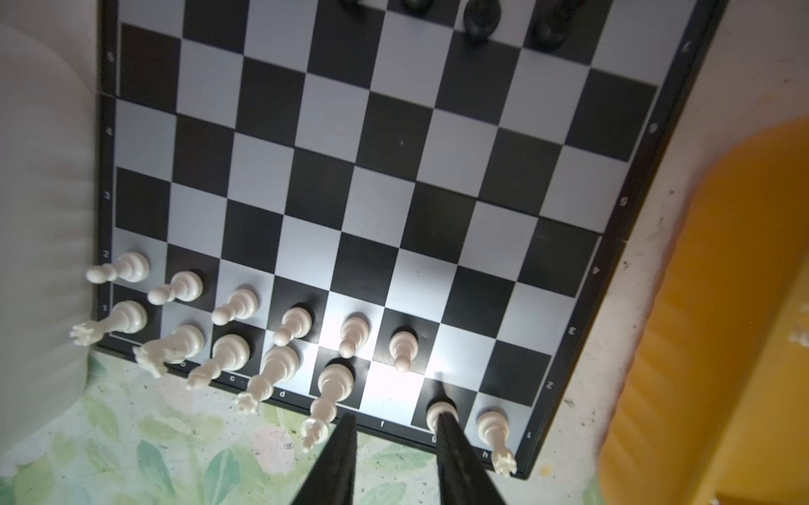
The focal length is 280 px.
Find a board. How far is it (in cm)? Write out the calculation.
Location: (349, 162)
Edges: (97, 232), (625, 239)
Size in pixels = sqrt((625 - 97)**2 + (239 - 232)**2) = 528 px
True size ~ 28.5 cm
Distance = focal length * true size / size in pixels = 280 * 28.5 / 528 = 15.1 cm
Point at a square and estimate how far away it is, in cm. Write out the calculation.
Location: (501, 228)
Edges: (467, 232), (527, 250)
Size in pixels = sqrt((527 - 467)**2 + (250 - 232)**2) = 63 px
True size ~ 3.2 cm
Distance = focal length * true size / size in pixels = 280 * 3.2 / 63 = 14.2 cm
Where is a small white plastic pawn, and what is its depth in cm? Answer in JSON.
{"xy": [130, 267], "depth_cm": 15.5}
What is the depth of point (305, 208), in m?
0.149
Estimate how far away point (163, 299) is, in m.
0.142
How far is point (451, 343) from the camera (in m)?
0.157
